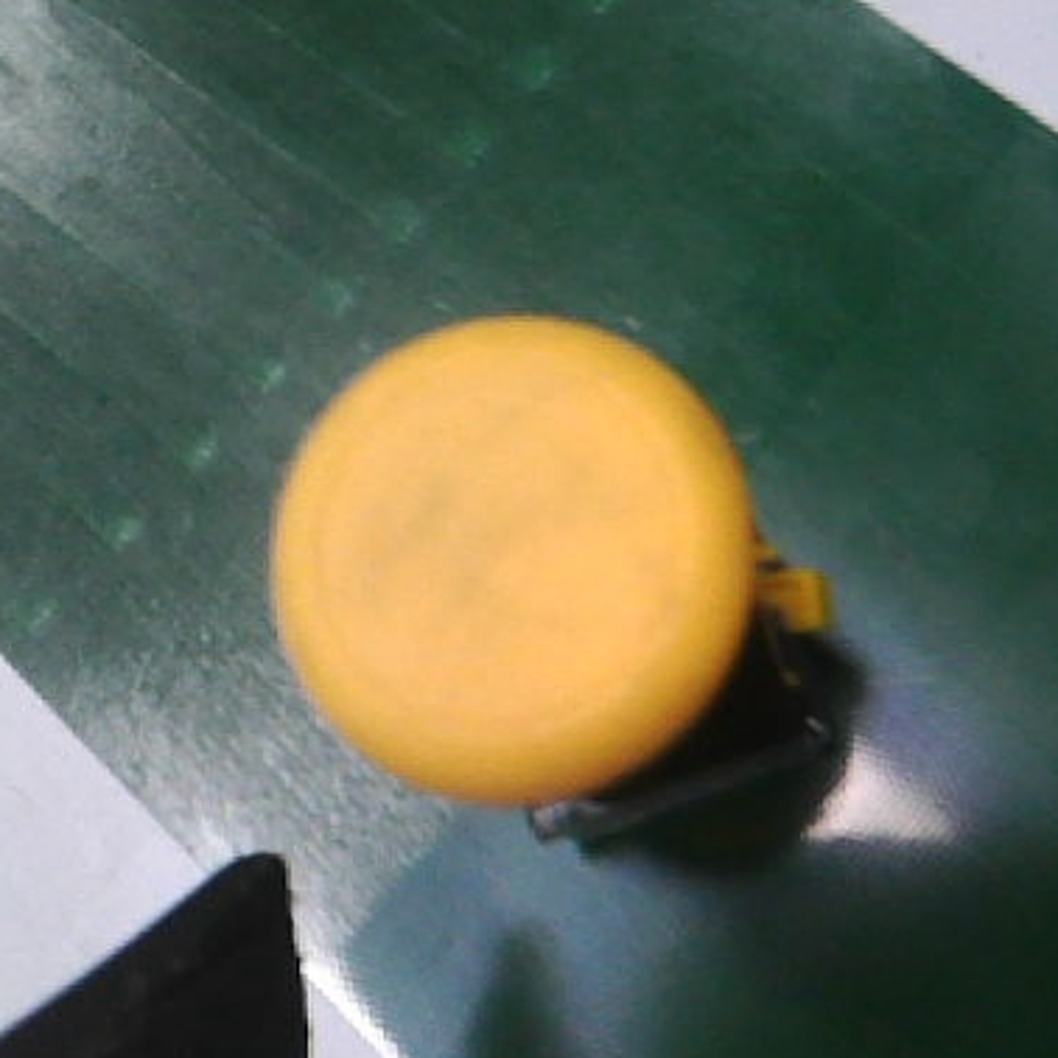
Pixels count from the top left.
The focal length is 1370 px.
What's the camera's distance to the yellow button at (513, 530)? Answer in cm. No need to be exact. about 9cm
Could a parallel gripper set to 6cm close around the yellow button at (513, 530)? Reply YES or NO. YES
